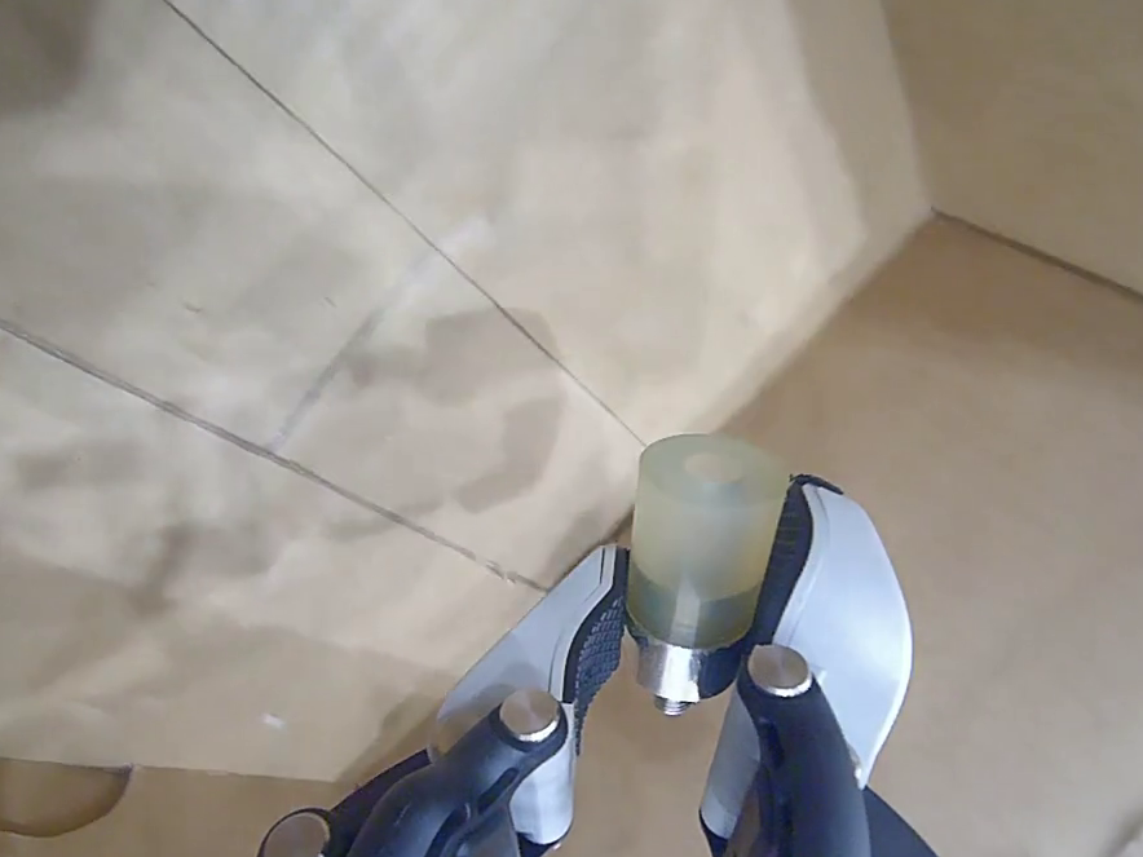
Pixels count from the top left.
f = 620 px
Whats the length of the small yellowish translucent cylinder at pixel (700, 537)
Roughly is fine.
38 mm

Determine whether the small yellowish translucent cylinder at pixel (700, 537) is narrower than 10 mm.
no

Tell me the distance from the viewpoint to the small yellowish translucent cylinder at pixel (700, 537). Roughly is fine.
99 mm

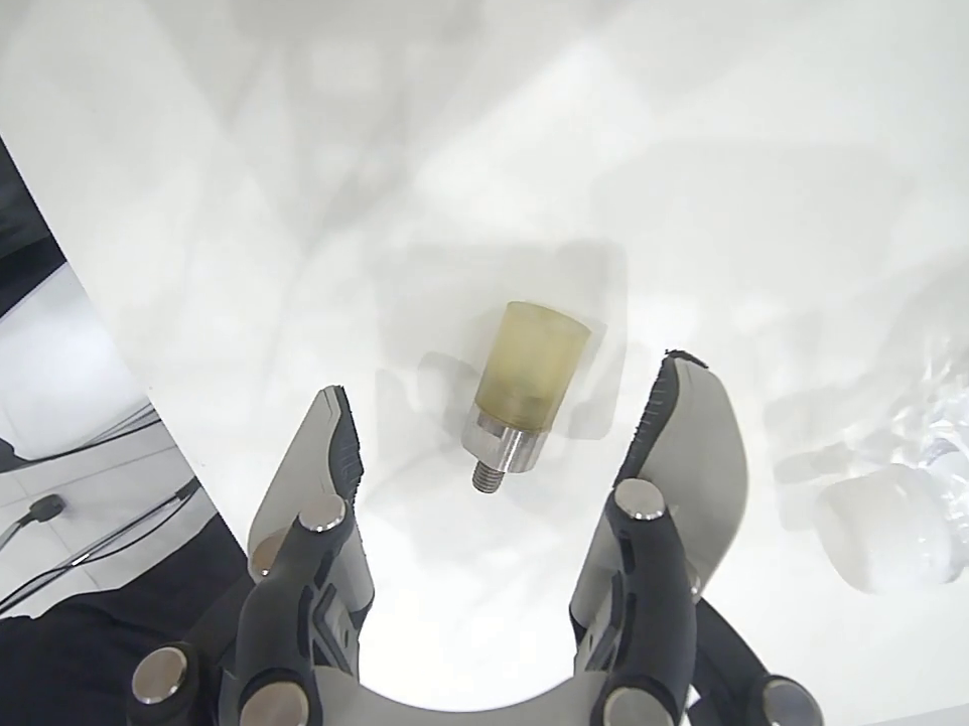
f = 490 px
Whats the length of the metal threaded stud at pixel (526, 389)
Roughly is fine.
62 mm

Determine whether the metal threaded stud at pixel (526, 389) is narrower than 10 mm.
no

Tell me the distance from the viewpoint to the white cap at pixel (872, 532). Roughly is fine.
120 mm

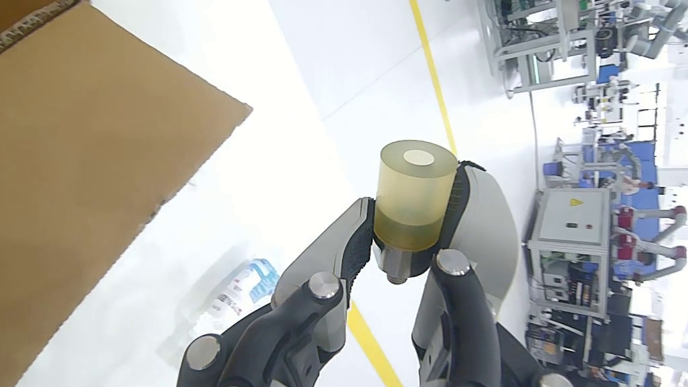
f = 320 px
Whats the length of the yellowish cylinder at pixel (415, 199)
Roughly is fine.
37 mm

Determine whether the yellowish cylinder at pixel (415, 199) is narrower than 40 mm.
yes

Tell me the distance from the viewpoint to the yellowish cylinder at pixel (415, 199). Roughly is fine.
100 mm

